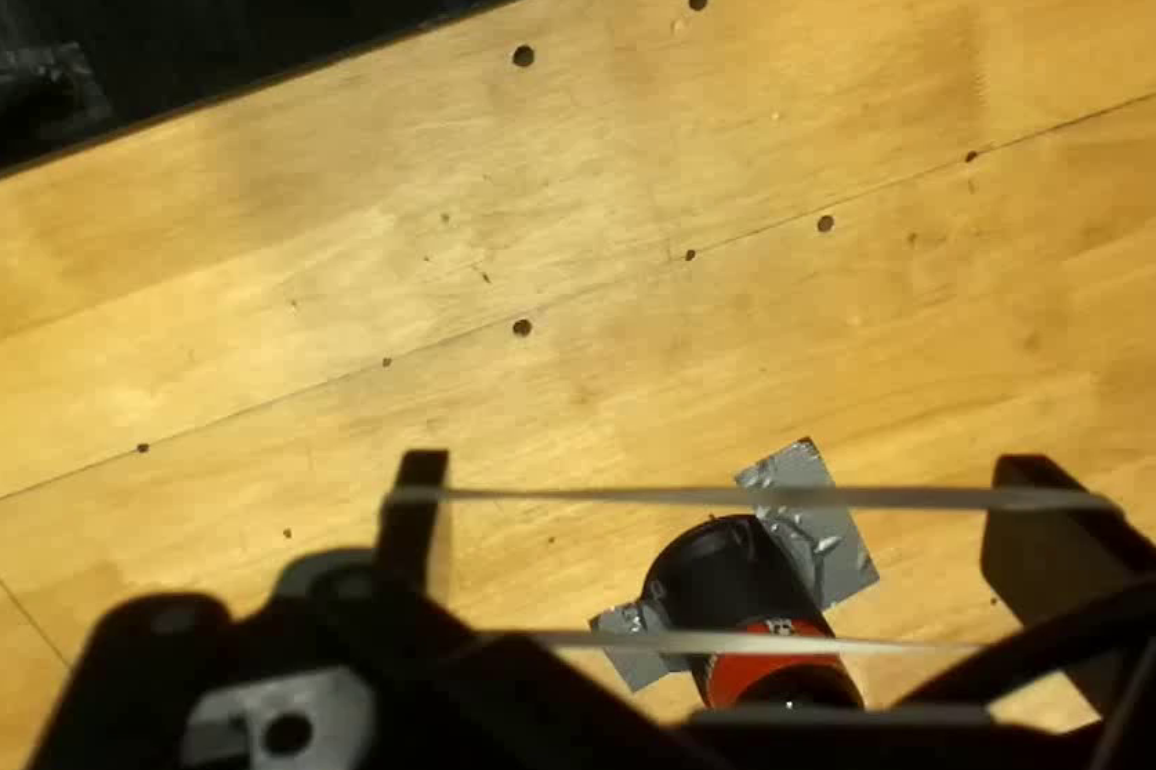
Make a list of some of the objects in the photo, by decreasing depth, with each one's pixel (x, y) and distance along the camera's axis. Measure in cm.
- silver duct tape piece: [638, 668]; 62.2 cm
- silver duct tape piece: [823, 545]; 60.1 cm
- black and red can: [728, 573]; 56.1 cm

